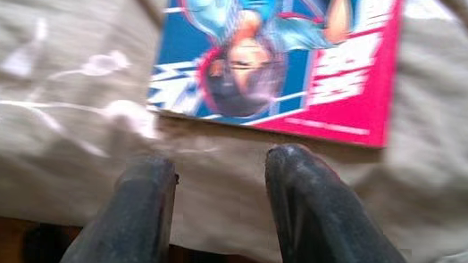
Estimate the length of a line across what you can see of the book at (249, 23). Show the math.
Real size ≈ 14.5 cm
Endpoints: (164, 12), (396, 42)
Size in the image = sqrt((396 - 164)^2 + (42 - 12)^2) = 234 px
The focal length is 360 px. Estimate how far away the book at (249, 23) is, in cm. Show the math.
Distance from the camera = focal length * real size / size in the image = 360 * 14.5 / 234 = 22.3 cm
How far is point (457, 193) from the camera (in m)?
0.208
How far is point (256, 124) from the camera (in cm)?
21.7
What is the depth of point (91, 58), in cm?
23.9
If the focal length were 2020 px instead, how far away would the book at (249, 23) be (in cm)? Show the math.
Distance from the camera = focal length * real size / size in the image = 2020 * 14.5 / 234 = 125.2 cm
